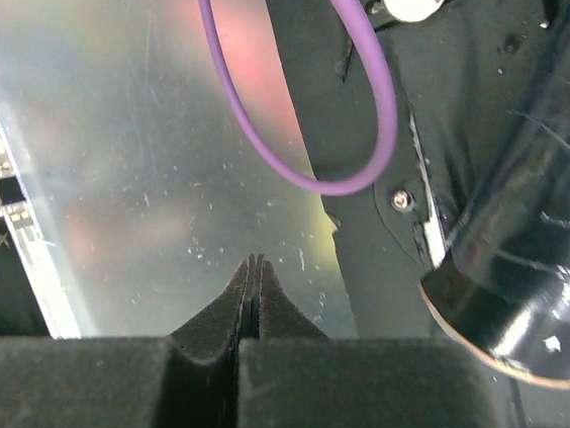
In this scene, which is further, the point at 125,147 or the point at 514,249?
the point at 125,147

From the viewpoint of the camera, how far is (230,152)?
266 mm

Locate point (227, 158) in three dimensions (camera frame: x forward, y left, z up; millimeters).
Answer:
(269, 39, 38)

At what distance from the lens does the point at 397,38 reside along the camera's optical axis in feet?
0.630

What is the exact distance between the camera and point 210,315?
3.65 inches

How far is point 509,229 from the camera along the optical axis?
0.136 metres

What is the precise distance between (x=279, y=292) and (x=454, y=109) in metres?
0.134

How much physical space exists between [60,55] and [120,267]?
0.200 m

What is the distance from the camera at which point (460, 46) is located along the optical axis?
0.181m

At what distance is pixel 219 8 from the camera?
0.784 feet

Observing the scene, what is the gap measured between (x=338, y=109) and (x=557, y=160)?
0.116 meters

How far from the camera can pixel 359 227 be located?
23.1cm

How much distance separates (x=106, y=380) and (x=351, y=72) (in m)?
0.202

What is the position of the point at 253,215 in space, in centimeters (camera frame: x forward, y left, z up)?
(27.1, 2.2, -0.1)

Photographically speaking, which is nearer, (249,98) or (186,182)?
(249,98)

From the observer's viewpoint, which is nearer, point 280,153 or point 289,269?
point 280,153

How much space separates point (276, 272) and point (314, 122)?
0.349ft

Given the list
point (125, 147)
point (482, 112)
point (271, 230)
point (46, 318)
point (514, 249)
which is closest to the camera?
point (514, 249)

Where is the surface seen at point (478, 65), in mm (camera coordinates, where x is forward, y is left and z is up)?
(180, -87, 67)

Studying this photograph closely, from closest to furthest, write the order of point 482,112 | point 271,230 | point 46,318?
point 482,112, point 271,230, point 46,318

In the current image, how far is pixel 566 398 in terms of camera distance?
7.86 inches

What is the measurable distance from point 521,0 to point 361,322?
18.3 cm

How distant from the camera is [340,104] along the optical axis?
8.49 inches
